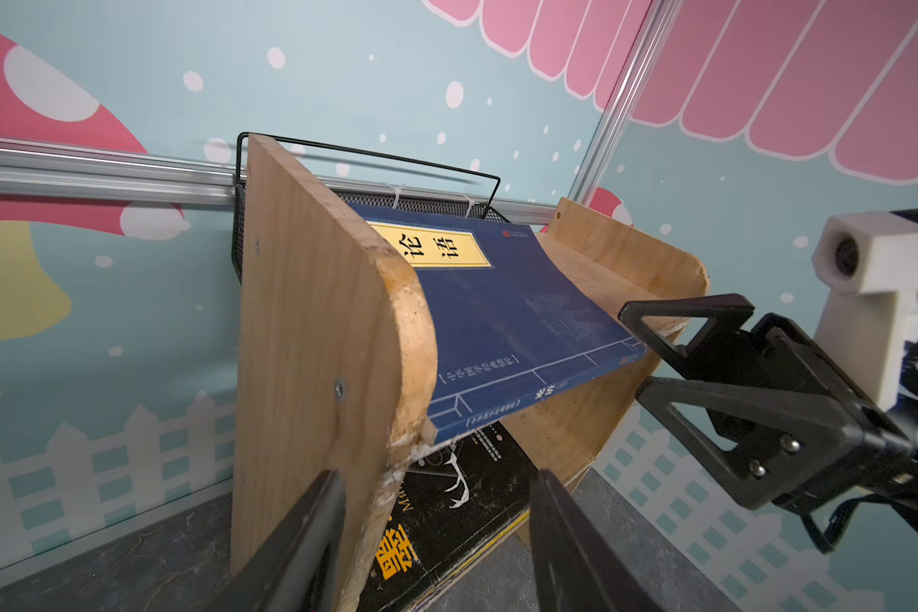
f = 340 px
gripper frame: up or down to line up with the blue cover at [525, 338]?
Down

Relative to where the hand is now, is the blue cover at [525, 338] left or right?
Right

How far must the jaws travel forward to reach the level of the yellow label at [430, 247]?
17.1 cm

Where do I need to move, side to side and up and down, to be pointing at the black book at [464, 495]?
2.7 cm to the right, 18.3 cm down

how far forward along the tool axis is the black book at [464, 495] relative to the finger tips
12.6 cm

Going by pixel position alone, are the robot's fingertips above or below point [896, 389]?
Below

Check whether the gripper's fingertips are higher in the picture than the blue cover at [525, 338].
No

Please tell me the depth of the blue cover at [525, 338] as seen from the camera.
19.8 cm

